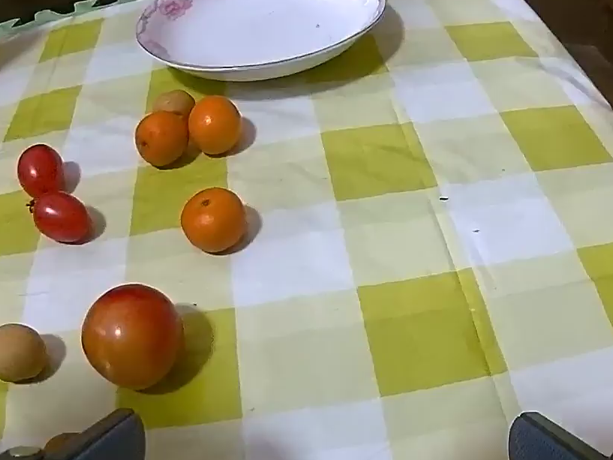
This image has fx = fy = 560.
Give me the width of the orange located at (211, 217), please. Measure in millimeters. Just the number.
32
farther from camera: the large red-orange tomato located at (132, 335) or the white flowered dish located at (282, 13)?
white flowered dish
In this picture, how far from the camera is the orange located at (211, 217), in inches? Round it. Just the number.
10
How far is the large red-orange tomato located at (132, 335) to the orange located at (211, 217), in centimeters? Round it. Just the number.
8
